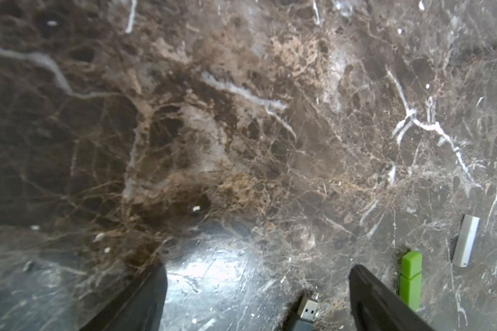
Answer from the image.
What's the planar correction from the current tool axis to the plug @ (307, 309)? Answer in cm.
Right: 3.5 cm, down: 5.9 cm

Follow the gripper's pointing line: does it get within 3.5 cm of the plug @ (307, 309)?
Nope

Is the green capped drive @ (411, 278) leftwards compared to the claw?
Nope

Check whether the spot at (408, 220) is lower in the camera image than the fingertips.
Nope

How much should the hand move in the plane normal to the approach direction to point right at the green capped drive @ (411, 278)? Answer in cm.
Right: 14.1 cm, down: 8.6 cm

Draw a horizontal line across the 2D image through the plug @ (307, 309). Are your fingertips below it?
Nope

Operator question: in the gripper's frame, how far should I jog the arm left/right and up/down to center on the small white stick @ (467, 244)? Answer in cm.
Right: 23.9 cm, down: 9.7 cm

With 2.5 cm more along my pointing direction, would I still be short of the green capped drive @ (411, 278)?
Yep

